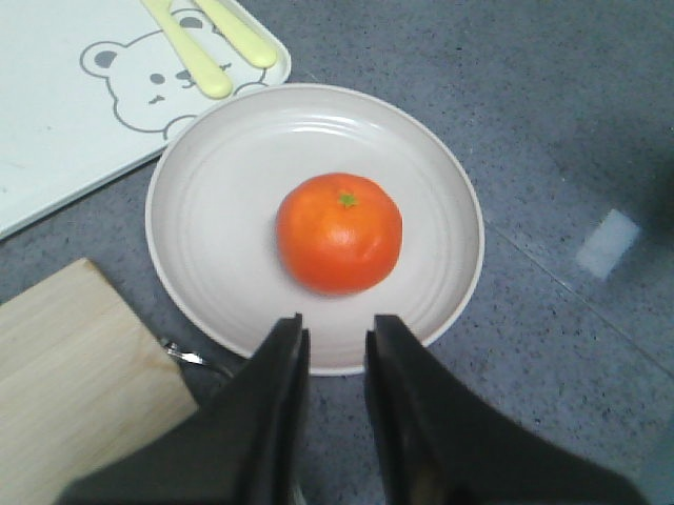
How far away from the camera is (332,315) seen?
0.984 ft

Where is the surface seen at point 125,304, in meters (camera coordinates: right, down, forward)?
(-0.109, 0.039, 0.268)

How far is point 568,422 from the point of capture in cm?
29.0

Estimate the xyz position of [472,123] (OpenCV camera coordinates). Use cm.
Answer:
(10.3, -8.1, 39.6)

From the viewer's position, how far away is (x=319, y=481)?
0.256m

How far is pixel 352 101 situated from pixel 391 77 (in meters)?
0.069

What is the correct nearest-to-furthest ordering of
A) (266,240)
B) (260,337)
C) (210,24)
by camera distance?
(260,337), (266,240), (210,24)

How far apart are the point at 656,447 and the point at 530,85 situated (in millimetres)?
277

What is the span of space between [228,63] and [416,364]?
338mm

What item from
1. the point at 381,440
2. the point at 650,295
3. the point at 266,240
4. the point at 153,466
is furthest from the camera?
the point at 650,295

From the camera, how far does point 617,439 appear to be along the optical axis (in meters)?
0.290

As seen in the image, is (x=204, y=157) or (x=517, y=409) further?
(x=204, y=157)

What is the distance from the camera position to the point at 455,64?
42.6 centimetres

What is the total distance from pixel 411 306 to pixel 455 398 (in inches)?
9.05

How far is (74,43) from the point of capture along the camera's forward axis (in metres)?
0.368

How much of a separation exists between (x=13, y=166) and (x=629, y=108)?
0.455 meters

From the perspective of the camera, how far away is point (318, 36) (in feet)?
1.369

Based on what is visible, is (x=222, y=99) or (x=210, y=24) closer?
(x=222, y=99)

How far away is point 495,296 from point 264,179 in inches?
6.50

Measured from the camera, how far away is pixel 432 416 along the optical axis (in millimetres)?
75

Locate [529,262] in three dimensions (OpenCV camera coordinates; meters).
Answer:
(0.126, 0.022, 0.341)

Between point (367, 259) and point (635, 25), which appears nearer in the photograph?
point (367, 259)

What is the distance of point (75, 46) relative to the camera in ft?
1.204
